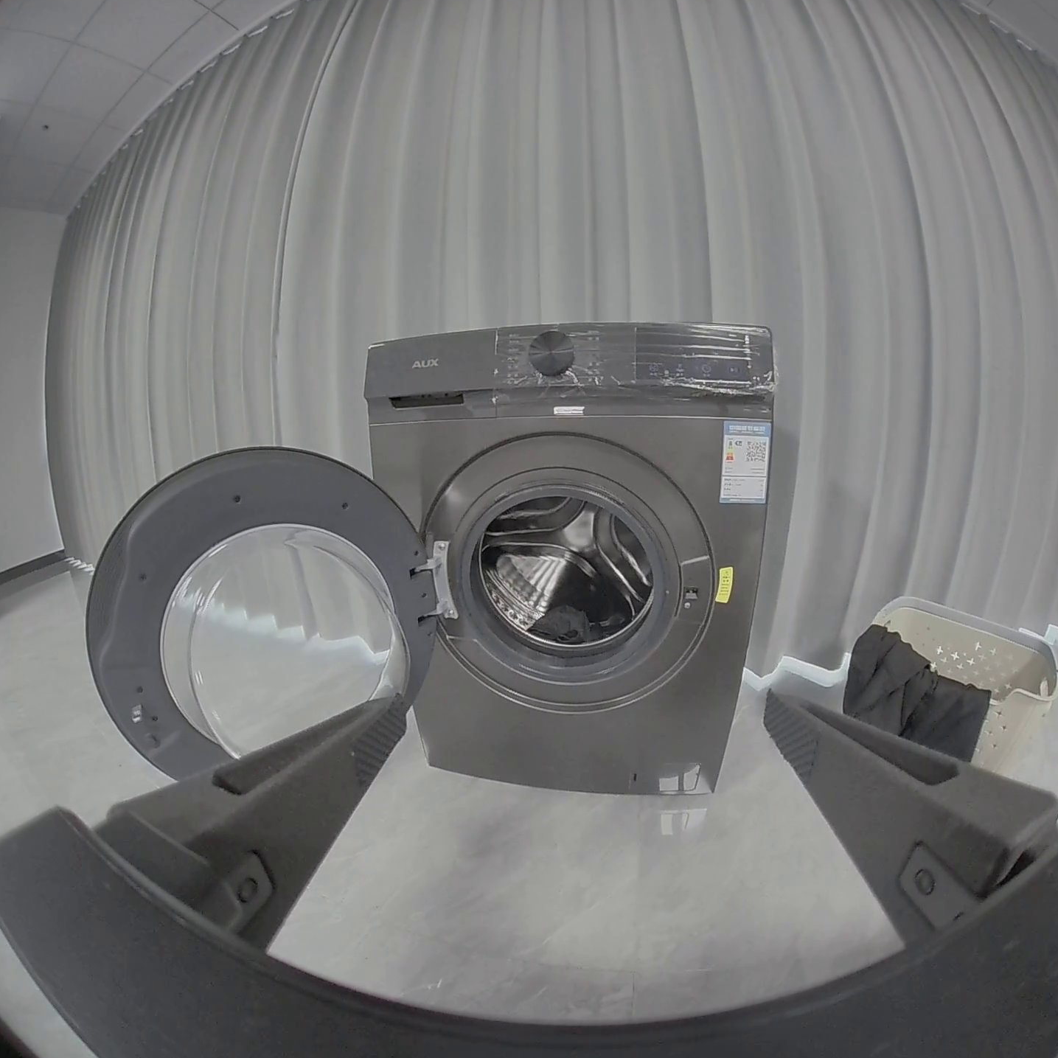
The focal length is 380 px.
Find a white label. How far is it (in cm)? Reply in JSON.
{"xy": [747, 439], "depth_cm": 48.1}
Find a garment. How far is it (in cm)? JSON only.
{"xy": [894, 691], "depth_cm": 50.1}
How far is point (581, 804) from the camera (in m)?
0.639
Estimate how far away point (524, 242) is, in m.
0.881
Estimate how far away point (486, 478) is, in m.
0.547
